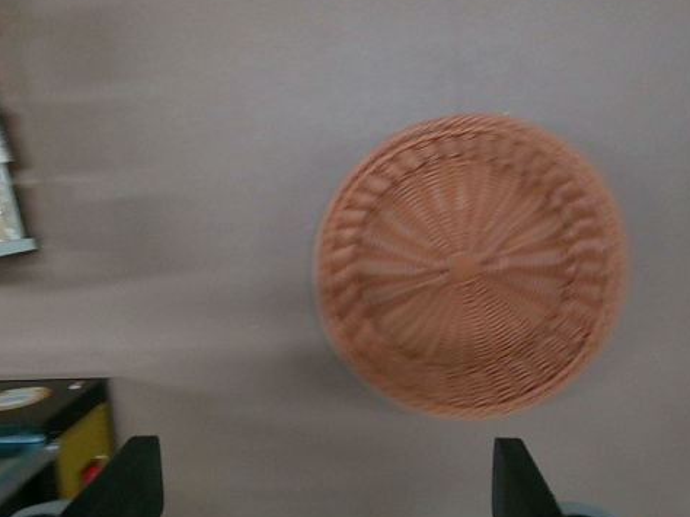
> so is the basket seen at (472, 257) left of the tool tip or what
(Y/N)
N
> The basket — depth? Use centimetres. No need to be exact.
57
